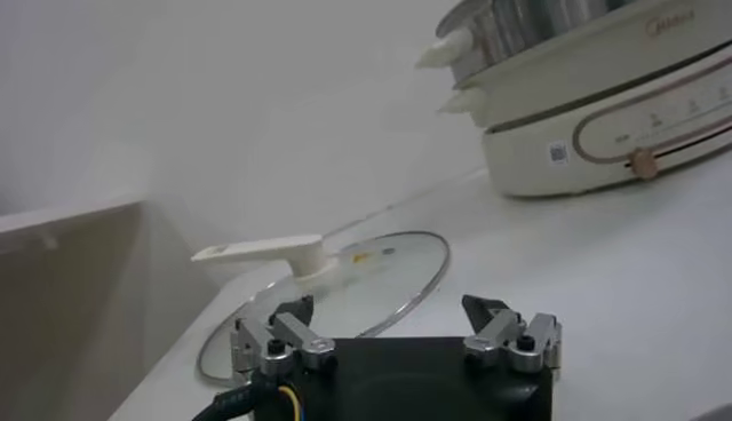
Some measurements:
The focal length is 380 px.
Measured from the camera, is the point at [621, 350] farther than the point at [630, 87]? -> Nope.
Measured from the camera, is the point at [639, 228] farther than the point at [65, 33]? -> Nope.
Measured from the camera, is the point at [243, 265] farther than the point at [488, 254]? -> Yep.
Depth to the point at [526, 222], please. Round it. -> 0.38 m.
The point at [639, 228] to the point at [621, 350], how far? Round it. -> 0.13 m.
